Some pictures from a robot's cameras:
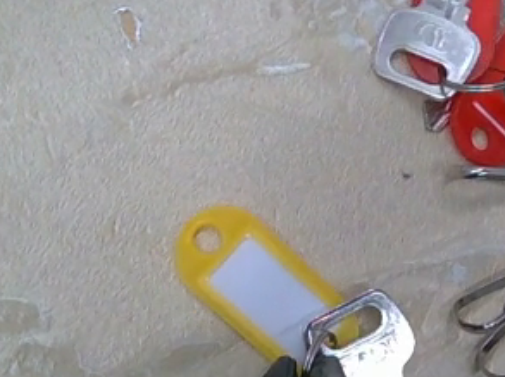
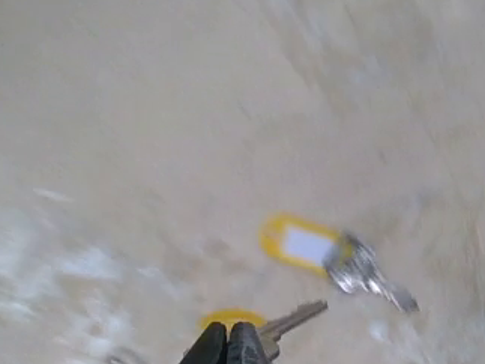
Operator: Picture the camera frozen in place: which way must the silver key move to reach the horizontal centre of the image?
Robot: left
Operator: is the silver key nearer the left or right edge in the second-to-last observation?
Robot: right
